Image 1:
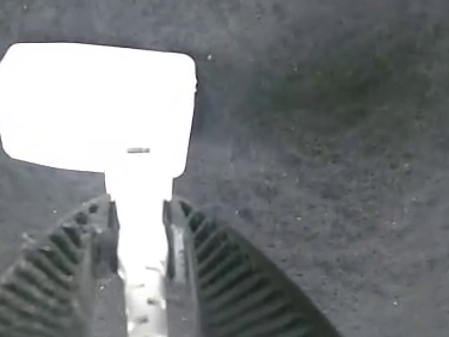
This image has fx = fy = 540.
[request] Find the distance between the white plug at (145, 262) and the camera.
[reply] 12.4 cm.
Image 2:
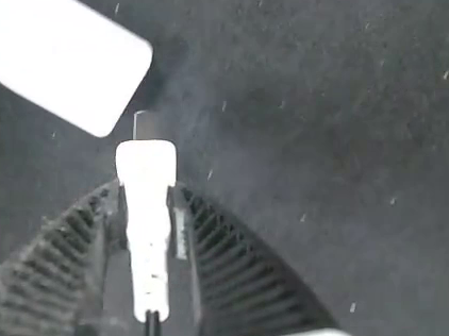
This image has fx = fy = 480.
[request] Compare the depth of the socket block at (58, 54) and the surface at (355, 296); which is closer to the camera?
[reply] The socket block at (58, 54).
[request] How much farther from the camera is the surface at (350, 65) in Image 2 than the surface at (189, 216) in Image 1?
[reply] 3.5 cm.
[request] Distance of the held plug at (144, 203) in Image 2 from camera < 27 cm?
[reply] Yes.
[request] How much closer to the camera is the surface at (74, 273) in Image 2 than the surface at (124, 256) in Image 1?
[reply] 2.9 cm.
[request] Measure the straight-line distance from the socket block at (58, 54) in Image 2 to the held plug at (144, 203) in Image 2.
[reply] 4.8 cm.
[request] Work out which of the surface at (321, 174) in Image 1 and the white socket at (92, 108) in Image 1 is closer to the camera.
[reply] The white socket at (92, 108) in Image 1.
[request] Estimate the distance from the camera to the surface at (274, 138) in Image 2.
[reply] 16.8 cm.
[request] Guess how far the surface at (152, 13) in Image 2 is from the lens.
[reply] 14.8 cm.
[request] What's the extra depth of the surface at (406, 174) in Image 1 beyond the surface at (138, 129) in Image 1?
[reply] 3.4 cm.
